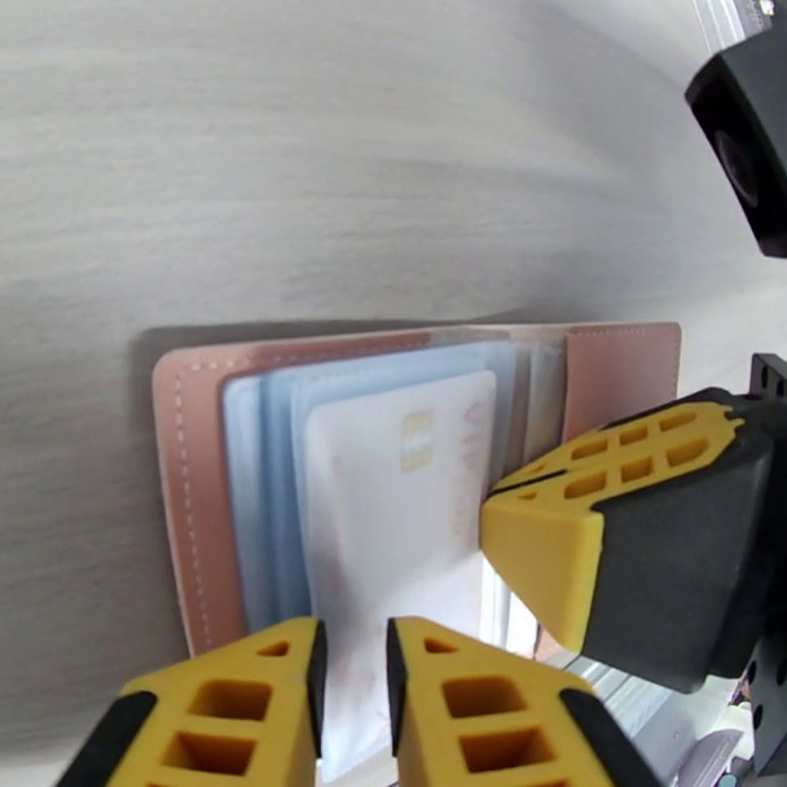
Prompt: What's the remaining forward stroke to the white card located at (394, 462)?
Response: That'd be 1.0 inches.

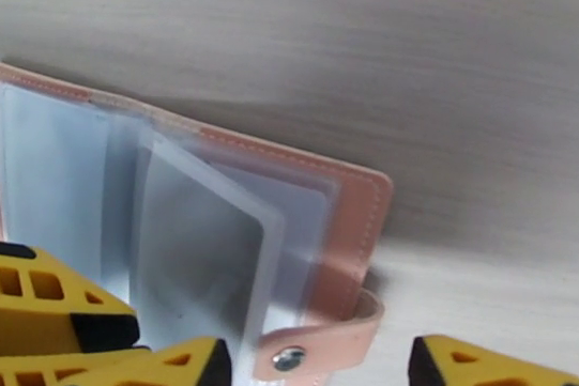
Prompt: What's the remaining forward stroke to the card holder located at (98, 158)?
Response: That'd be 2.3 inches.

